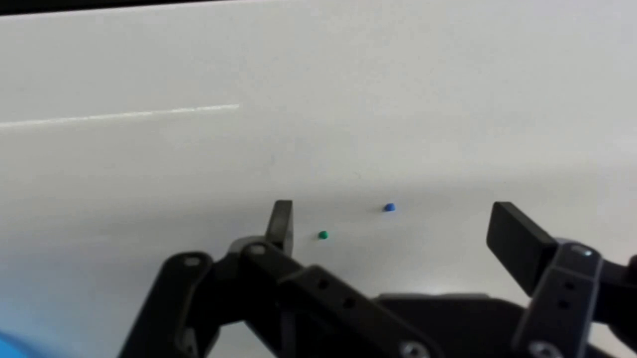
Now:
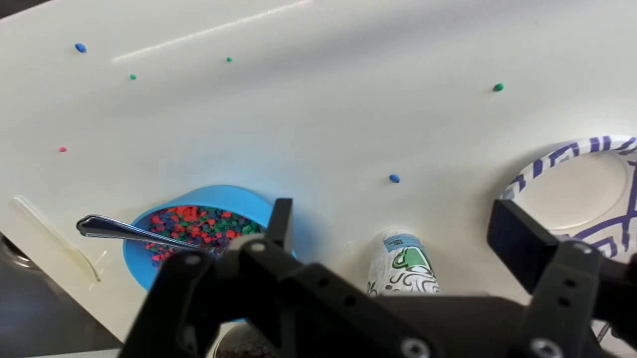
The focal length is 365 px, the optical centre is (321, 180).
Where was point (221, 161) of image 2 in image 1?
out of view
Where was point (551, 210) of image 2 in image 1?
out of view
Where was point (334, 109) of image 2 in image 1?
[129, 236]
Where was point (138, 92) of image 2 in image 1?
out of view
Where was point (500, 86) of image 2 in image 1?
[325, 233]
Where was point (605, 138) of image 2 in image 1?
hidden
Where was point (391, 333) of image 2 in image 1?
on the gripper
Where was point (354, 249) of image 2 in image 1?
out of view
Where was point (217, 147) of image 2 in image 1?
out of view
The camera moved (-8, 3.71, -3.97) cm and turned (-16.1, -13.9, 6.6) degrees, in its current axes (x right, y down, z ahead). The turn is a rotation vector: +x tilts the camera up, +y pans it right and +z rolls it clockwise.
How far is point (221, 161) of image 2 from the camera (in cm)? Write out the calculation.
Same point in image 1: out of view, so can't triangulate
Estimated depth ≈ 36.8 cm
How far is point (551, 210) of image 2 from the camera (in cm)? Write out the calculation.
Same point in image 1: out of view, so can't triangulate
Estimated depth ≈ 37.0 cm
